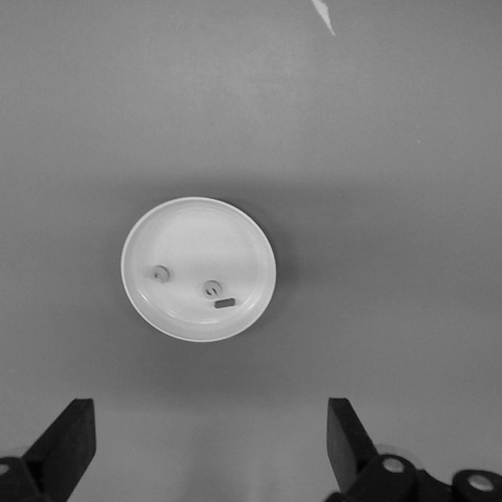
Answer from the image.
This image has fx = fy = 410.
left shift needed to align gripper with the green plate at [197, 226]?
Yes.
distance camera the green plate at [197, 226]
The distance between the lens and the green plate at [197, 226] is 51.9 centimeters.
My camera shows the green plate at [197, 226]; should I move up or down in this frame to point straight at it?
In my own camera frame, to point at the green plate at [197, 226] I have to go up.
